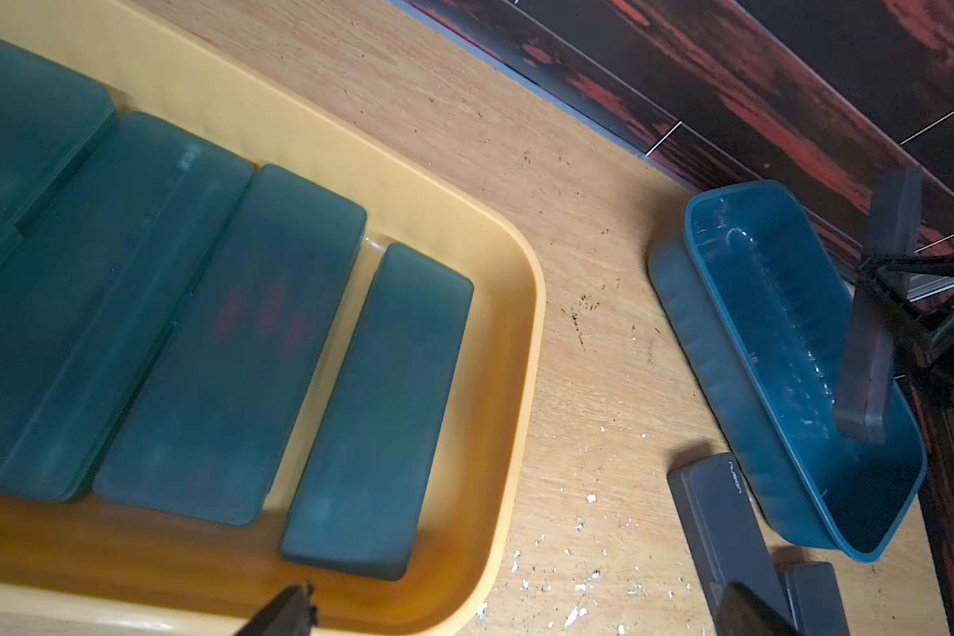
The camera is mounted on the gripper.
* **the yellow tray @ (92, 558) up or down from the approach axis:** down
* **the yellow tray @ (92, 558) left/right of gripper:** left
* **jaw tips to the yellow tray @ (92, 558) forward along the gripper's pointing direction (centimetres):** 6.9
